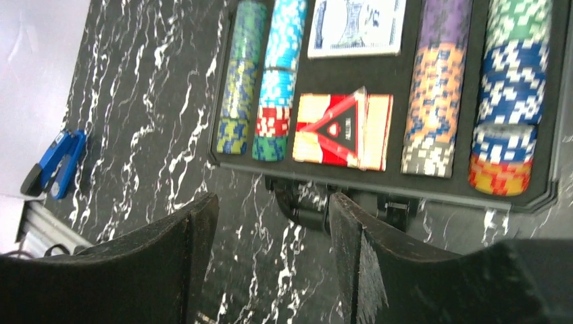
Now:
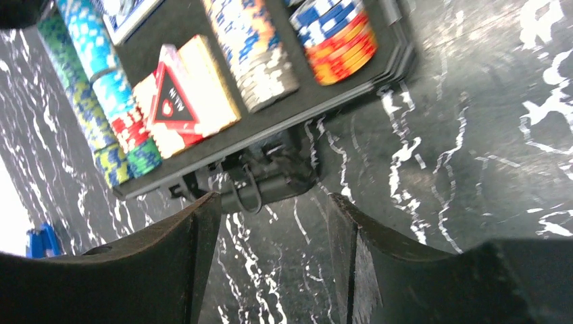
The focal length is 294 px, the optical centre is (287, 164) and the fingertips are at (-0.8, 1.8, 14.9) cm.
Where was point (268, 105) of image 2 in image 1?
[419, 175]
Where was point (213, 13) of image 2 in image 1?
[425, 94]
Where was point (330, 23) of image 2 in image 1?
[511, 155]
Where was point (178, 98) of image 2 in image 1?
[350, 129]
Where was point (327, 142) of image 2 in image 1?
[422, 219]
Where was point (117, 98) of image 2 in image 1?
[281, 92]
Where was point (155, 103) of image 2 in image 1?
[325, 119]
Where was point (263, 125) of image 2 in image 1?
[401, 184]
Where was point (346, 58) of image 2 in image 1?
[509, 184]
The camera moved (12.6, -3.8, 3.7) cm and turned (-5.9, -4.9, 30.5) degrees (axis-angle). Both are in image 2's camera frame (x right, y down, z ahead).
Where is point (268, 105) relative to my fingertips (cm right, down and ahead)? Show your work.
Match in image 1: (419, 175)
Lens distortion: small
With the camera's turn undone = (419, 175) rotated by (5.9, 4.9, -30.5) degrees = (430, 67)
Shift in x = 430 - 268 = 162 px
Pixels from centre = 430 - 287 = 143 px
Depth = (focal length * move right - pixels from centre * move ahead) / shift = (294 * 12.6 - 143 * 3.7) / 162 = (3704.4 - 529.1) / 162 = 3175.3 / 162 = 19.6 cm
Right of the camera = (x - centre x) * depth / focal length = (268 - 287) * 19.6 / 294 = -1.3 cm
Down from the camera = (y - centre y) * depth / focal length = (105 - 164) * 19.6 / 294 = -3.9 cm
From the fingertips = (right, down, depth) - fingertips = (-1.3, -3.9, 19.6) - (-0.8, 1.8, 14.9) = (-0.5, -5.7, 4.7) cm
If I closed now, would that point be between the fingertips? no
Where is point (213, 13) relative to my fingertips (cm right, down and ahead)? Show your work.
Match in image 1: (425, 94)
Lens distortion: small
With the camera's turn undone = (425, 94) rotated by (5.9, 4.9, -30.5) degrees = (394, -14)
Shift in x = 394 - 213 = 181 px
Pixels from centre = 394 - 287 = 107 px
Depth = (focal length * move right - pixels from centre * move ahead) / shift = (294 * 12.6 - 107 * 3.7) / 181 = (3704.4 - 395.9) / 181 = 3308.5 / 181 = 18.3 cm
Right of the camera: about -4.6 cm
Down from the camera: about -9.6 cm
From the fingertips = (right, down, depth) - fingertips = (-4.6, -9.6, 18.3) - (-0.8, 1.8, 14.9) = (-3.8, -11.4, 3.4) cm
If I closed now, would that point be between the fingertips? no
